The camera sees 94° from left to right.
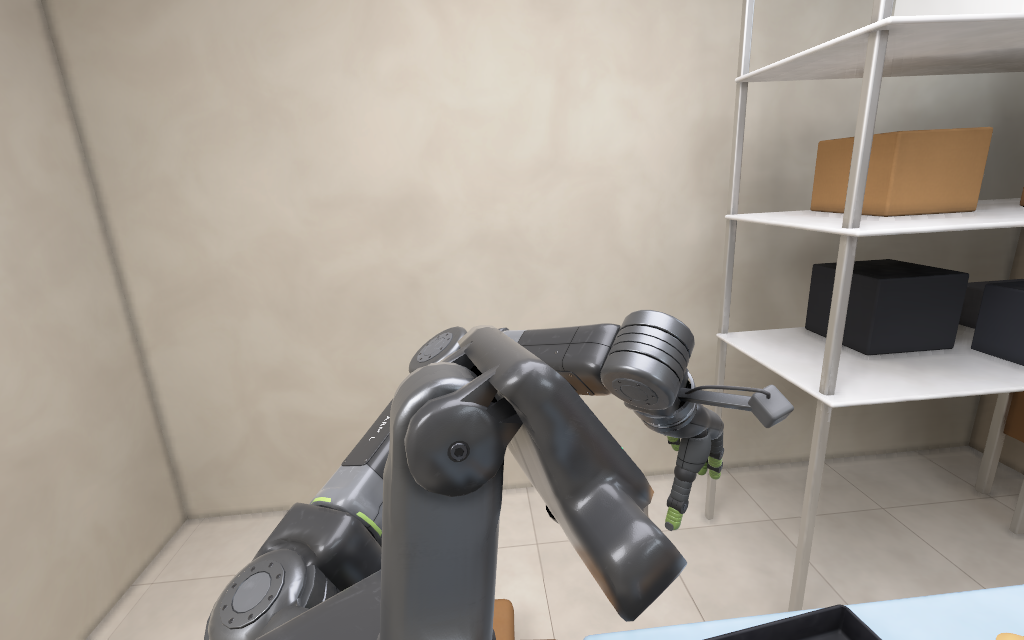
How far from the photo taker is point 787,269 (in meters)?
2.121

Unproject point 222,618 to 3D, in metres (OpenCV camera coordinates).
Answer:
(-0.239, 0.247, 0.394)

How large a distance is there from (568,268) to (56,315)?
183.3cm

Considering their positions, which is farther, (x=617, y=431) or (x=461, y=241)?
(x=617, y=431)

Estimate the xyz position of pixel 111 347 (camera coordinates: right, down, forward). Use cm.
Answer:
(-153.5, 10.5, 183.1)

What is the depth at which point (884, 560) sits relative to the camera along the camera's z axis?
5.848 feet

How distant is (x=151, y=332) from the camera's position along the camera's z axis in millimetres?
1962

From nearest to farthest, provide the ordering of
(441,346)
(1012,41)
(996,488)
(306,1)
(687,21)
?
(441,346), (1012,41), (306,1), (687,21), (996,488)

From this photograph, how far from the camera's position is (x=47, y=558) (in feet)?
4.950

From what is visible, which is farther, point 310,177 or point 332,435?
point 332,435

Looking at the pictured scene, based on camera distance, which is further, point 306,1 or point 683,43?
point 683,43

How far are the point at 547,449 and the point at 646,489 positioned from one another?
5.5 centimetres

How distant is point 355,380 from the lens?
2093 mm

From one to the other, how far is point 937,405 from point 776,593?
1.495m

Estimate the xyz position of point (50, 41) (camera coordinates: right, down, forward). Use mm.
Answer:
(-1598, -965, 1655)

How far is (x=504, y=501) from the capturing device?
2.221m

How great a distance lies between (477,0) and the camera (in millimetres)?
1736

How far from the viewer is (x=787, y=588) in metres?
1.685

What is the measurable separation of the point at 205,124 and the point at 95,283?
719 mm

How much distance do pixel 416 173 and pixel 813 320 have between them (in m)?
1.596

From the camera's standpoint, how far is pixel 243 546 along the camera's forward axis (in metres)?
2.021

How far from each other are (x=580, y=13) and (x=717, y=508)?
2099 millimetres

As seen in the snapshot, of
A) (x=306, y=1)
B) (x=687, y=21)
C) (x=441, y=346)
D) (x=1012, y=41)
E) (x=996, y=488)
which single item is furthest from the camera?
(x=996, y=488)
